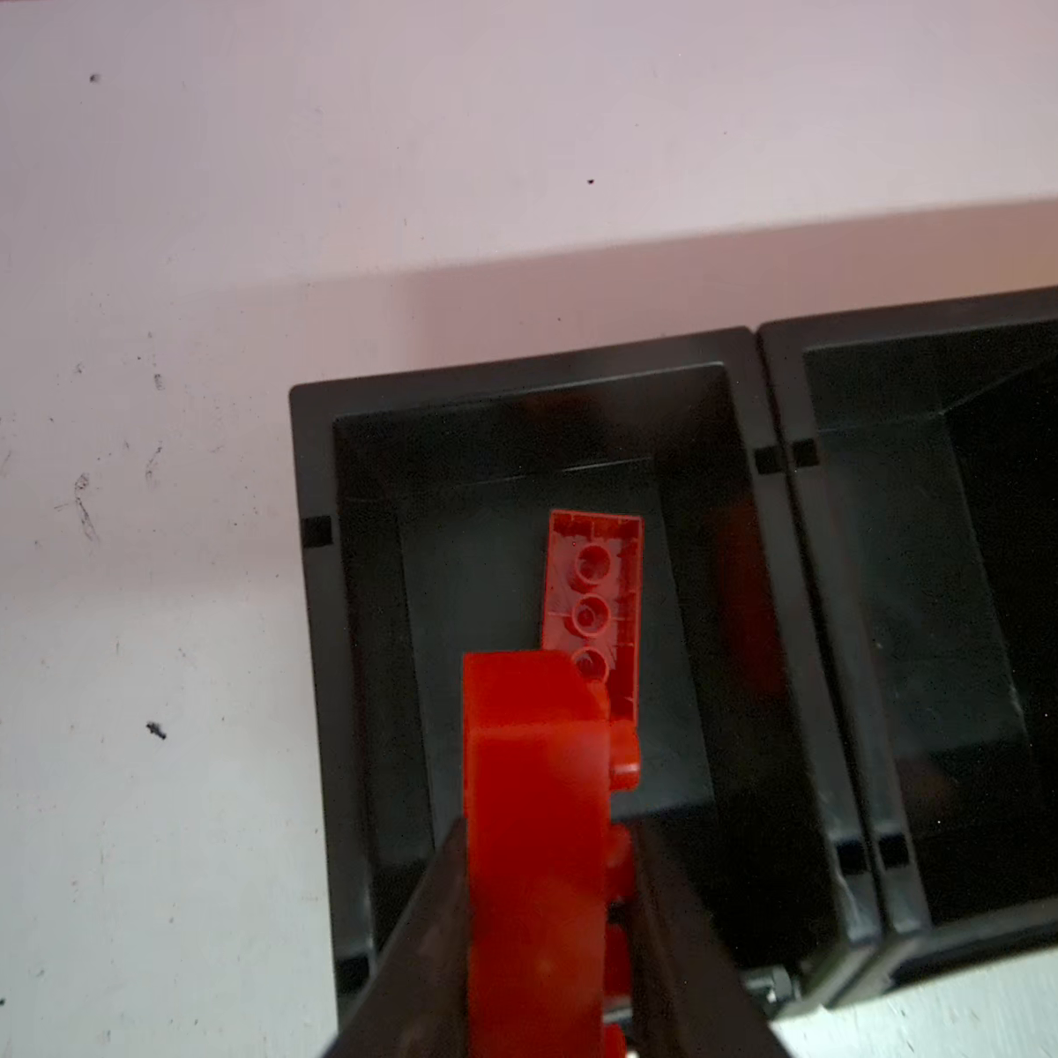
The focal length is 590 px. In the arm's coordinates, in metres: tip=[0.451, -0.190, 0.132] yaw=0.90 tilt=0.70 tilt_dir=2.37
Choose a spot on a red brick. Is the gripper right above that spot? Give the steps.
Red brick: at (531, 750)
Spot straight below the gripper: (546, 863)
Gap right in the image ≈ -0.004 m
Gap up in the image ≈ 0.020 m
Image right, in the arm's axes = (cos(yaw), sin(yaw)) = (cos(0.90), sin(0.90)) = (0.622, 0.783)
Image up, in the arm's axes = (-sin(yaw), cos(yaw)) = (-0.783, 0.622)
Move = gap right × image right + gap up × image up = -0.004 × (0.622, 0.783) + 0.020 × (-0.783, 0.622) = (-0.018, 0.009) m
New position = tip + move = (0.451, -0.190) + (-0.018, 0.009) = (0.433, -0.181) m
Length of the move = √((-0.018)² + 0.009²) = 0.02012 m
Lined up (within 0.02 m)? 0.02012 ≥ 0.02, so no
